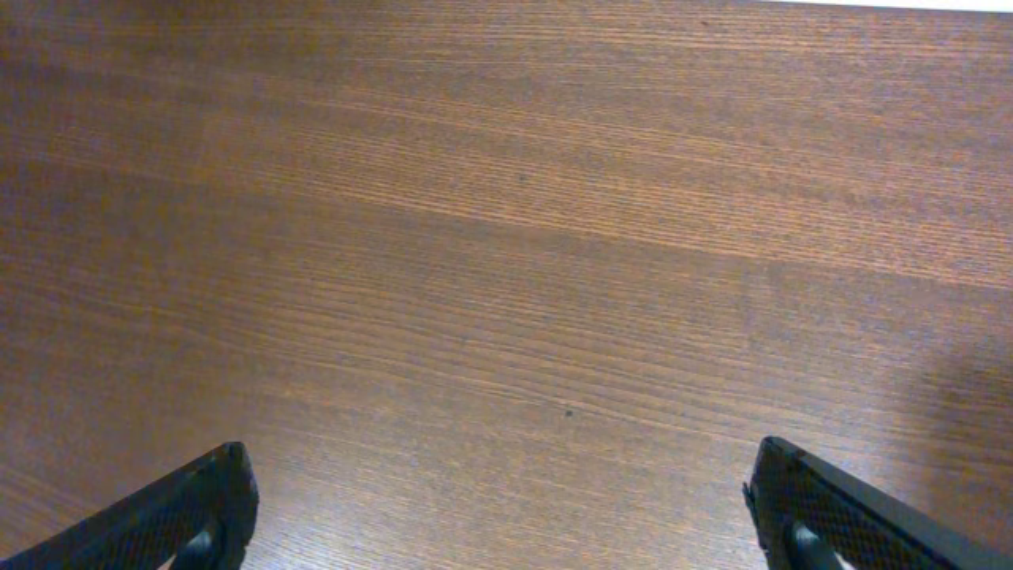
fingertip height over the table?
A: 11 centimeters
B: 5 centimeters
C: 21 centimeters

C

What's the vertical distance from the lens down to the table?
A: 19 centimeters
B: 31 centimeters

B

